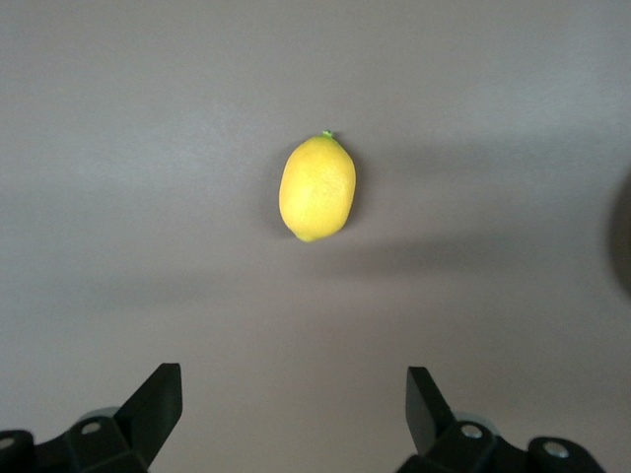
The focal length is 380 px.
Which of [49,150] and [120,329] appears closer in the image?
[49,150]

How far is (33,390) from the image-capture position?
40.8 cm

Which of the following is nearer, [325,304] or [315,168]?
[315,168]

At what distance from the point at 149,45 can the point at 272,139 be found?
5.29 inches

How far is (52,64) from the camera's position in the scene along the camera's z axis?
339 mm

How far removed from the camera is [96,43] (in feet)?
1.098

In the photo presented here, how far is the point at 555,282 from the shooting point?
368 mm

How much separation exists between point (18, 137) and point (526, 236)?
1.594ft

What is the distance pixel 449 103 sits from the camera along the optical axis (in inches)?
13.27

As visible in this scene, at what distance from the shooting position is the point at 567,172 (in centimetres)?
34.6

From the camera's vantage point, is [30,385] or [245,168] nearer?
[245,168]

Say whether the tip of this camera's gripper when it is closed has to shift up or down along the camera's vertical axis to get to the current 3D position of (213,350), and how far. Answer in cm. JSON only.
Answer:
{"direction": "down", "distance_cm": 5.1}

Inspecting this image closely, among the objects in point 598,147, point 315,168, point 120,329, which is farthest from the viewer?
point 120,329

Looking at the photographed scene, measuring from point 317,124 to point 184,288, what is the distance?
0.671 ft

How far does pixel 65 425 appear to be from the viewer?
416 millimetres

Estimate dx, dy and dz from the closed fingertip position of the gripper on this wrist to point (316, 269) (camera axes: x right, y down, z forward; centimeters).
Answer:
(0.9, -3.4, 20.8)

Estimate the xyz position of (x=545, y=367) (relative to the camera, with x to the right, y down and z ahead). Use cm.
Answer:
(23.2, 12.9, 38.6)

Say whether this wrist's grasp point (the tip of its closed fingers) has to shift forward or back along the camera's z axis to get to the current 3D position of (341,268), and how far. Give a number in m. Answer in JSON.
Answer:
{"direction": "forward", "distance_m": 0.207}

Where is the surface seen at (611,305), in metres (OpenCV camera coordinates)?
(0.287, 0.064, 0.371)

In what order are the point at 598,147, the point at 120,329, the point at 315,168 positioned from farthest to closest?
the point at 120,329 > the point at 598,147 > the point at 315,168

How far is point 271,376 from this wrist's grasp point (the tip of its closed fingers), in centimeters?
24.9

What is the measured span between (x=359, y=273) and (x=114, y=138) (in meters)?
0.262

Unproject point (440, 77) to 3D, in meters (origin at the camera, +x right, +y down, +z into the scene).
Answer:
(0.106, -0.143, 0.333)

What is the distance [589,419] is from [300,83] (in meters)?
0.447

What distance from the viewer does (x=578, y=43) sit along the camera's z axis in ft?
1.062

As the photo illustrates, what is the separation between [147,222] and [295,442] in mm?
279

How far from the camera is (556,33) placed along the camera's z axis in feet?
1.058
